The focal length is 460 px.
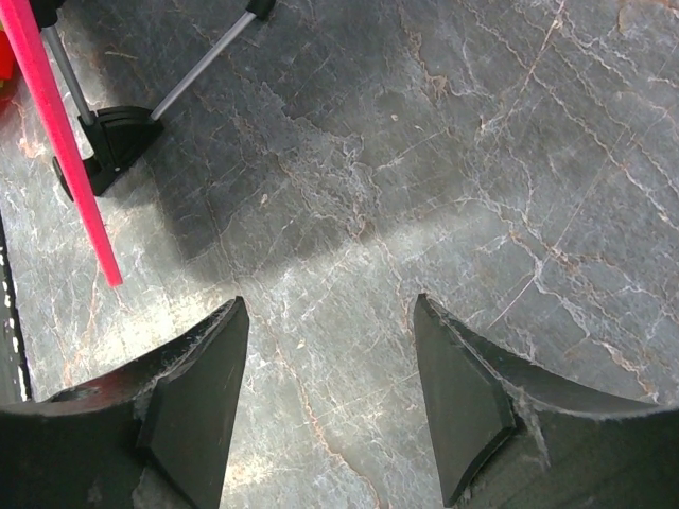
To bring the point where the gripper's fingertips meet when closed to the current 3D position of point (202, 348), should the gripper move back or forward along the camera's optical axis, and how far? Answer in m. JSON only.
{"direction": "back", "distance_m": 0.050}

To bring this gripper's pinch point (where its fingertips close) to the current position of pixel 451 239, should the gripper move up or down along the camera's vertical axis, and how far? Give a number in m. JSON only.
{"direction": "up", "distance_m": 0.023}

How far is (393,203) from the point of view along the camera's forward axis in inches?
7.69

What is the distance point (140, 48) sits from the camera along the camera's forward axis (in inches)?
11.04

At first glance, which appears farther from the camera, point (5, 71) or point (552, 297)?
point (5, 71)

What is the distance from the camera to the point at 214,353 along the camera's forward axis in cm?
10.7

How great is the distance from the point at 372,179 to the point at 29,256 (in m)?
0.267

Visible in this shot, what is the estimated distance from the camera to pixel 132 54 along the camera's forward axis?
28.4cm

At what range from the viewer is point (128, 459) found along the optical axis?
0.215 feet

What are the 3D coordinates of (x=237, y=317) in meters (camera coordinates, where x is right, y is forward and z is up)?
(-0.029, 0.130, -0.018)

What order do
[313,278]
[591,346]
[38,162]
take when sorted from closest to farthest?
1. [591,346]
2. [313,278]
3. [38,162]

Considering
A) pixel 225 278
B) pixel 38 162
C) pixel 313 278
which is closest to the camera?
pixel 313 278

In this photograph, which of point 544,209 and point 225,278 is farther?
point 225,278

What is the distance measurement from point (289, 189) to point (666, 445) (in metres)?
0.195

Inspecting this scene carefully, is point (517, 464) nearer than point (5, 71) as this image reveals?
Yes

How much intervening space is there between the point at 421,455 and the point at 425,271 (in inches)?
2.88

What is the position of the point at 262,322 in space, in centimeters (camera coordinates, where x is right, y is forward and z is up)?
(-3.7, 22.2, -3.3)

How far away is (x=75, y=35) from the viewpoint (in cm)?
31.4

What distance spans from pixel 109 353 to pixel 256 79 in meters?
0.182

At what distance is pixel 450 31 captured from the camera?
18.9 centimetres

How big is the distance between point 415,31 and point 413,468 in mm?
182

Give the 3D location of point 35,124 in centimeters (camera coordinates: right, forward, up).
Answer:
(-22.2, 33.0, 9.5)

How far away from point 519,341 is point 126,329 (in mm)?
216

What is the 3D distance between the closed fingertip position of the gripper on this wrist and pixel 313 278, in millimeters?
63

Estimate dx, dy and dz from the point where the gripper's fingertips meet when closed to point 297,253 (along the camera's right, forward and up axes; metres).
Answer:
(-0.017, 0.066, 0.018)

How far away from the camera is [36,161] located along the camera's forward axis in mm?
326

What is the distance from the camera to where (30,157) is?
0.331 meters
